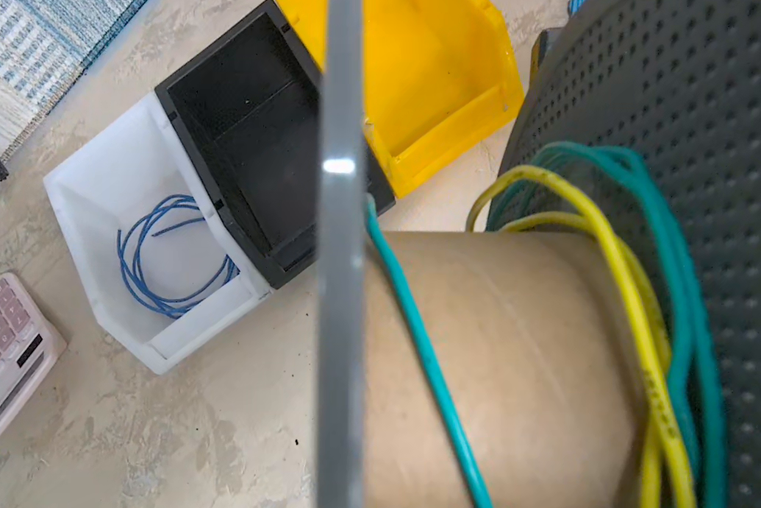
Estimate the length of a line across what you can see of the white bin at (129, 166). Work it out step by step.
Physical size ≈ 18.6 cm
Edge pixels: (87, 143), (205, 341)
Size in the image = √((205 − 87)² + (341 − 143)²) = 230 px
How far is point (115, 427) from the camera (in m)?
0.45
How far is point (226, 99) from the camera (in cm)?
45.0
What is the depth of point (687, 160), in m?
0.09
